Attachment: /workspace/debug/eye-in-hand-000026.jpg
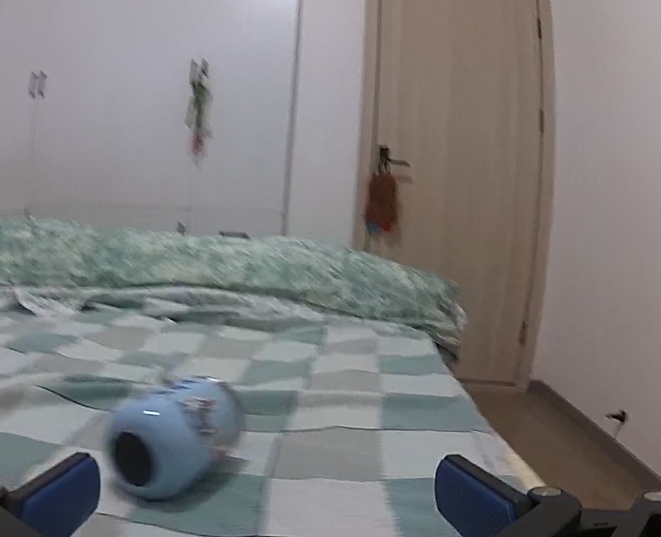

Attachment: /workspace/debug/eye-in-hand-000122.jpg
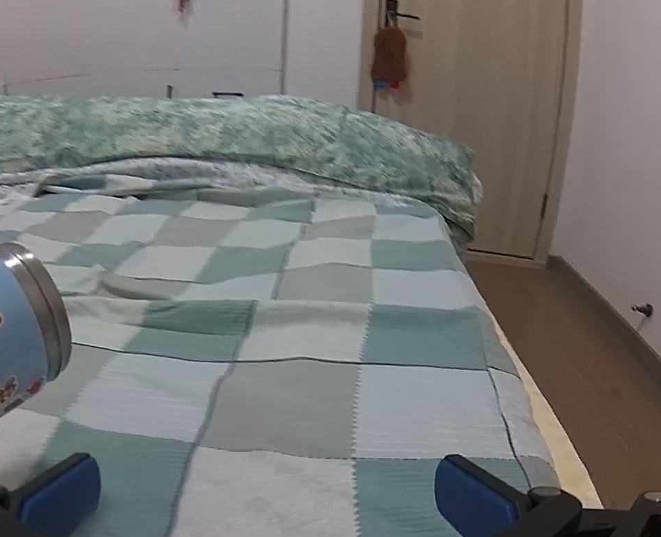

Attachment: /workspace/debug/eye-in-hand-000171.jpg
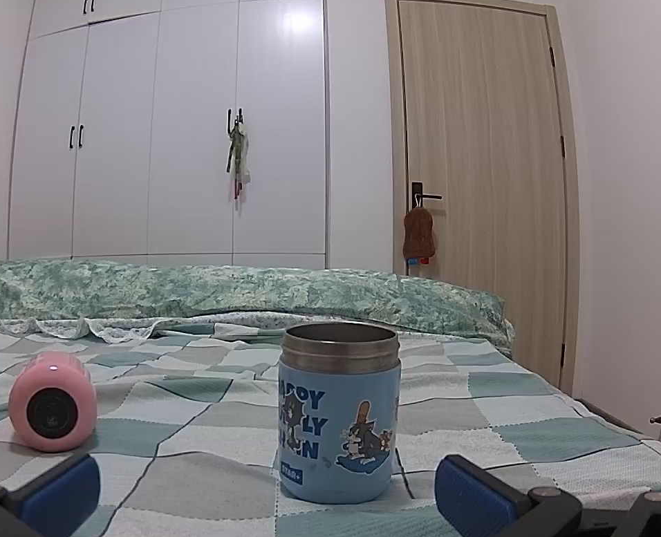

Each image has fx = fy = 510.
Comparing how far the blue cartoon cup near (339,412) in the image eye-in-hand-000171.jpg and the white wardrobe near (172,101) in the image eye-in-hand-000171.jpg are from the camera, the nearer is the blue cartoon cup.
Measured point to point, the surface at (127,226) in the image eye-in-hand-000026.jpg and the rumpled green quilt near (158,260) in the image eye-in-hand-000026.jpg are 1.28 m apart.
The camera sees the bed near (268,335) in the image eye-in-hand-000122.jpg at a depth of 0.41 m.
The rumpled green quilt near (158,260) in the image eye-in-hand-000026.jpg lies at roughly 1.10 m from the camera.
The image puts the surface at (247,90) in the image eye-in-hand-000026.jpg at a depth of 2.21 m.
